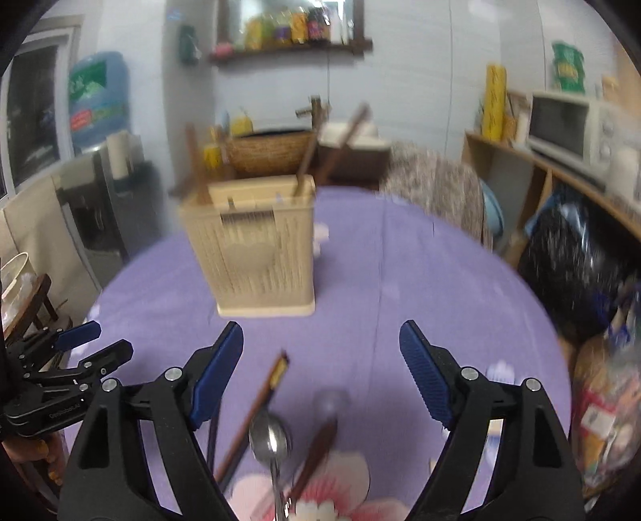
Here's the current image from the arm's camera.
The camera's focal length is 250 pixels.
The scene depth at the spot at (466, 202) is 0.721 meters.
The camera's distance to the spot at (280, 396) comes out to 0.221 meters.
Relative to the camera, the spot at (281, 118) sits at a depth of 1.049 meters.
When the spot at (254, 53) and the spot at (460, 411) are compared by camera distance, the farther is the spot at (254, 53).
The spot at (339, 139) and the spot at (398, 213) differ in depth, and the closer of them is the spot at (398, 213).
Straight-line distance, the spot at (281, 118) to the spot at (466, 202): 0.907 meters.
